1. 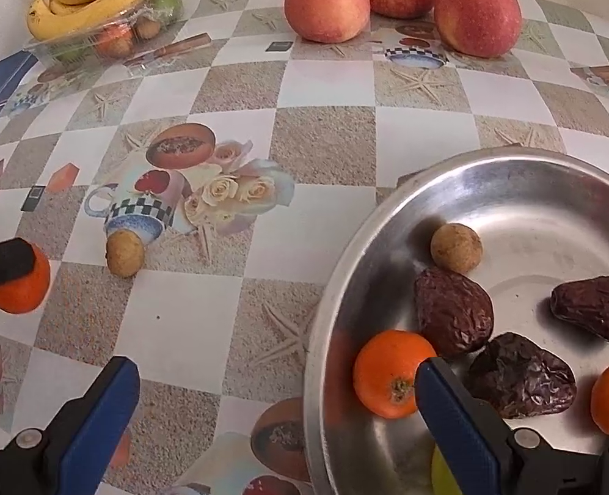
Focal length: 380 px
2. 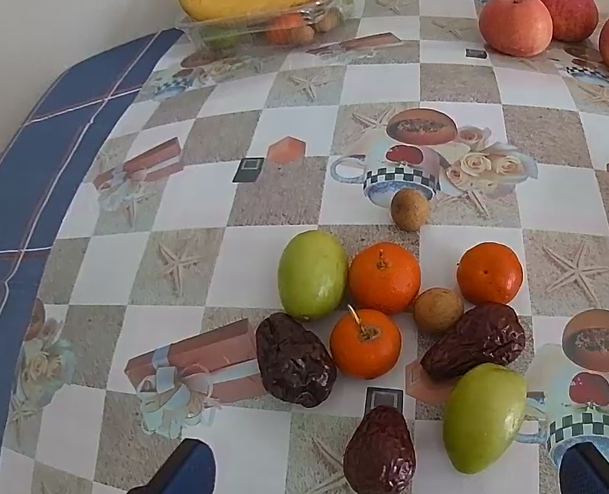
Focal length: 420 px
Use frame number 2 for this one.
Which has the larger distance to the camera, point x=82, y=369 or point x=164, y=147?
point x=164, y=147
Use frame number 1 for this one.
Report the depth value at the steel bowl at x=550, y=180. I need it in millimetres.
174 mm
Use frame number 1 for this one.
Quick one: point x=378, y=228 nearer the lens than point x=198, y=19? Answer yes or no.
yes
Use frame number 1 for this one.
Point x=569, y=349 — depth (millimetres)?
154 mm
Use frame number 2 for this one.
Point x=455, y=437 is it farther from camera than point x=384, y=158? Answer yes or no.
no
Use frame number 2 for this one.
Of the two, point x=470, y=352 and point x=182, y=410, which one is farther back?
point x=182, y=410
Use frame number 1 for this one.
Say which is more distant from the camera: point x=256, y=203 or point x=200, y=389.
point x=256, y=203
